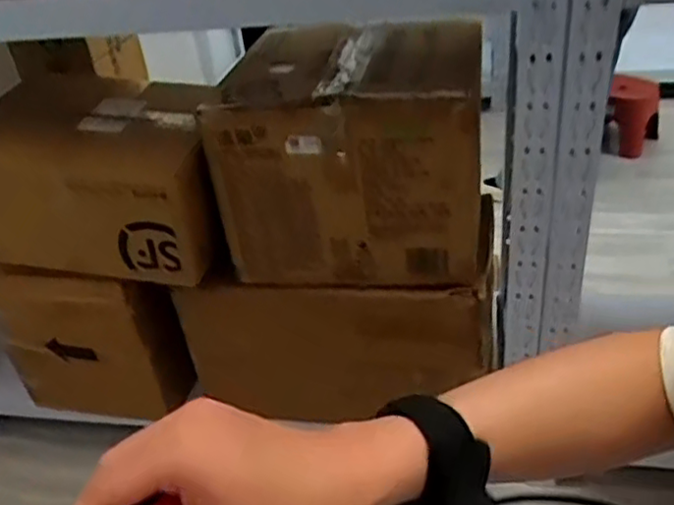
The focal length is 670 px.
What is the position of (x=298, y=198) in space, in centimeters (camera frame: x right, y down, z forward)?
(-5.6, -7.7, 96.1)

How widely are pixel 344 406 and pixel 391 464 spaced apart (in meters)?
0.82

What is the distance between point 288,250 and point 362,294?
13.3cm

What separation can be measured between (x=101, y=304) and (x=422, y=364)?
0.54m

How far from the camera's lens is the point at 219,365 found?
1132mm

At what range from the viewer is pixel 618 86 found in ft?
8.64

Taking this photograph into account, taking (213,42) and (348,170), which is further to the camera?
(213,42)

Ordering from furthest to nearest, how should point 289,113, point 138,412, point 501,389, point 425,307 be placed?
point 138,412 > point 425,307 > point 289,113 > point 501,389

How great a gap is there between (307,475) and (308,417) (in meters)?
0.87

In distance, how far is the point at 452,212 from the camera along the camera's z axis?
0.91 metres

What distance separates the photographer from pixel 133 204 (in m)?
0.96

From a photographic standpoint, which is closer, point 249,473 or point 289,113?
point 249,473

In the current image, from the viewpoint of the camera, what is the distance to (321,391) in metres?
1.11

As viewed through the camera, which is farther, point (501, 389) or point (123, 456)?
point (501, 389)

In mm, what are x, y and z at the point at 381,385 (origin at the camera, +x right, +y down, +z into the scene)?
(73, 216, 1086)

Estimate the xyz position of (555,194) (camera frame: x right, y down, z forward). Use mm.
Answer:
(287, -77, 878)

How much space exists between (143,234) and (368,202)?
0.34 m

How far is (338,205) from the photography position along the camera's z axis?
3.117ft

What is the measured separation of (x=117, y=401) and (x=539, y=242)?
32.51 inches

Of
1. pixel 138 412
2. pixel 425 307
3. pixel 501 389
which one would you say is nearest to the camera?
pixel 501 389

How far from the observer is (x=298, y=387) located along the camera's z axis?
3.672 ft

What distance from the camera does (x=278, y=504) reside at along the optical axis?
29.7 cm

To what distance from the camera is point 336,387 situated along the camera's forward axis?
110.2cm
